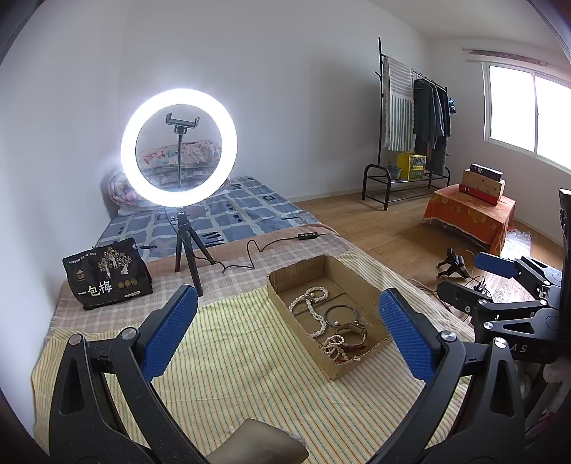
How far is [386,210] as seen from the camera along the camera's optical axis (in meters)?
1.866

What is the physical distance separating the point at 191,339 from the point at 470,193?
2.088 m

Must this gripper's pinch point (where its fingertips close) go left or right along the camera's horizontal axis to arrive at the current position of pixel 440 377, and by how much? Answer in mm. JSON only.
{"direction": "right", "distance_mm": 46}

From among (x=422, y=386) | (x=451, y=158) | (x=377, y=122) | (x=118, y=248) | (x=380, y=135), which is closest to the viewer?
(x=422, y=386)

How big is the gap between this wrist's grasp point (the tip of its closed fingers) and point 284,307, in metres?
0.272

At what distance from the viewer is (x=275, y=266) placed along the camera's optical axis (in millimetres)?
599

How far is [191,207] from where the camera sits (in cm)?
109.5

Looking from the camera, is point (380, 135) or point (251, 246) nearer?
point (251, 246)

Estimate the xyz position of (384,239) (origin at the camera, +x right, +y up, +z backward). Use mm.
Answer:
(664, -98, -1388)

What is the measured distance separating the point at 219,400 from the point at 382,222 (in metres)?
1.649

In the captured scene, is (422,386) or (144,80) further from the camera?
(144,80)

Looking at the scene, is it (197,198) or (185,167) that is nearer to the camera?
(197,198)

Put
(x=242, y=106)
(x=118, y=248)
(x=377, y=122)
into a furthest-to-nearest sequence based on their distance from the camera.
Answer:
1. (x=377, y=122)
2. (x=242, y=106)
3. (x=118, y=248)

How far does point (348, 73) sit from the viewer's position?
1.744 m

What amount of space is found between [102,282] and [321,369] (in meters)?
0.534

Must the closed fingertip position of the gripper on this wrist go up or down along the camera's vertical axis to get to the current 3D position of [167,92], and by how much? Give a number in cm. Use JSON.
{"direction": "up", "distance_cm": 29.4}

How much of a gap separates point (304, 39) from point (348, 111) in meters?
0.847

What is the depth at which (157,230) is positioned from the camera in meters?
0.840

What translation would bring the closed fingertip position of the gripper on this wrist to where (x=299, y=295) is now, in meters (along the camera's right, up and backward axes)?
(0.030, -0.124, -0.351)

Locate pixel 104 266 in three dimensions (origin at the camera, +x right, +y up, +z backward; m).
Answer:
(-0.451, -0.102, -0.397)

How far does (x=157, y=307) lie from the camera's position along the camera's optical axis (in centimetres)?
42.8

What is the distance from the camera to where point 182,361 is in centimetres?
31.2

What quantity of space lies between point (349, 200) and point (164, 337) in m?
2.143

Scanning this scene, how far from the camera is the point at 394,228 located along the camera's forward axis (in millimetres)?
1539

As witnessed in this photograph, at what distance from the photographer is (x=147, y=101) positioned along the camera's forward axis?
0.317 metres

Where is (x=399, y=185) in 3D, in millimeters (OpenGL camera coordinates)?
(1368, 481, -2379)

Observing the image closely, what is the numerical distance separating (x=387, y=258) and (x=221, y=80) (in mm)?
1707
